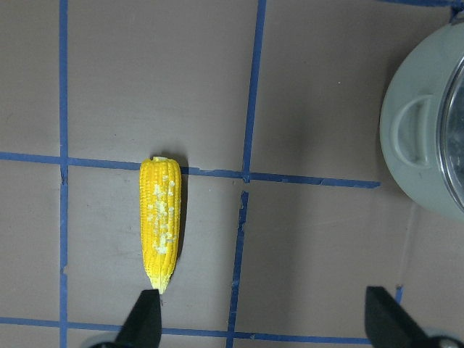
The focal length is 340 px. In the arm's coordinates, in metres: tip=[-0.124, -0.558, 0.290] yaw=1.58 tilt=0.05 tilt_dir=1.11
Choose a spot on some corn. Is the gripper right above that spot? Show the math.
Corn: pixel (160, 172)
Going straight down, the gripper lands at: (235, 188)
Offset right in the image ≈ -0.090 m
Offset up in the image ≈ 0.031 m
Image right, in the arm's axes = (cos(yaw), sin(yaw)) = (cos(1.58), sin(1.58)) = (-0.009, 1.000)
Image up, in the arm's axes = (-sin(yaw), cos(yaw)) = (-1.000, -0.009)
Move = offset right × image right + offset up × image up = -0.090 × (-0.009, 1.000) + 0.031 × (-1.000, -0.009) = (-0.030, -0.090) m
Target = tip + move = (-0.124, -0.558) + (-0.030, -0.090) = (-0.154, -0.648) m
Length of the move = √((-0.030)² + (-0.090)²) = 0.095 m
Lined up (within 0.02 m)? 0.095 ≥ 0.02, so no
